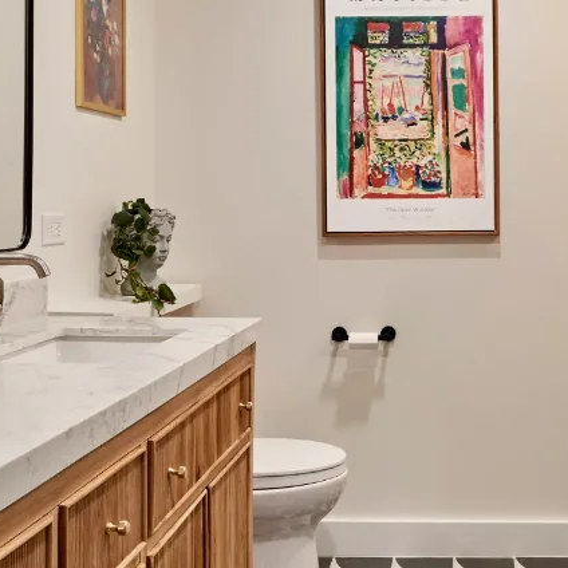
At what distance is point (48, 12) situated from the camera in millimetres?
2667

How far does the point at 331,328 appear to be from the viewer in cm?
356

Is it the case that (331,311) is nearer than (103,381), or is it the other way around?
(103,381)

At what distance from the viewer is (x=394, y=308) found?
3.53 meters

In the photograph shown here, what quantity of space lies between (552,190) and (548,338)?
0.50 m

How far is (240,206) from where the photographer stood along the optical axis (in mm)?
3567

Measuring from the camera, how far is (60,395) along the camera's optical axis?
5.03 feet

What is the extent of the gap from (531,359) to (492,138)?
2.47ft

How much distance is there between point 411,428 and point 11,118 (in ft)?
5.79

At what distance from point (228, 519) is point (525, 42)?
1.97 metres

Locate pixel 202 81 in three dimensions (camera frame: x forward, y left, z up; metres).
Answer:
(3.57, 0.27, 0.69)

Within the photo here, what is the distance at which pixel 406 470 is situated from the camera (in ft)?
11.7

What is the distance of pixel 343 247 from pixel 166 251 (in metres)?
0.63

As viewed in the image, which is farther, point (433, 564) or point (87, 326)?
point (433, 564)

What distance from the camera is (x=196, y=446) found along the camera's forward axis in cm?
198

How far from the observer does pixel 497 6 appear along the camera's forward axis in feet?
11.2

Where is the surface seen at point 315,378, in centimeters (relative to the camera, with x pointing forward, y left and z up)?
(357, -11, -32)

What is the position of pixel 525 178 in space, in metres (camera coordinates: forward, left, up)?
(3.44, -0.81, 0.35)

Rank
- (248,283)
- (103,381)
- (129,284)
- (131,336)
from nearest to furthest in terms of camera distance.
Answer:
(103,381) < (131,336) < (129,284) < (248,283)

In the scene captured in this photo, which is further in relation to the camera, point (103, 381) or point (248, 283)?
point (248, 283)

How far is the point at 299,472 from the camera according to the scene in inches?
110

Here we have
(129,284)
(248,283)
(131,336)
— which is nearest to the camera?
(131,336)

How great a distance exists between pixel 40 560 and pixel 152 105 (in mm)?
2472
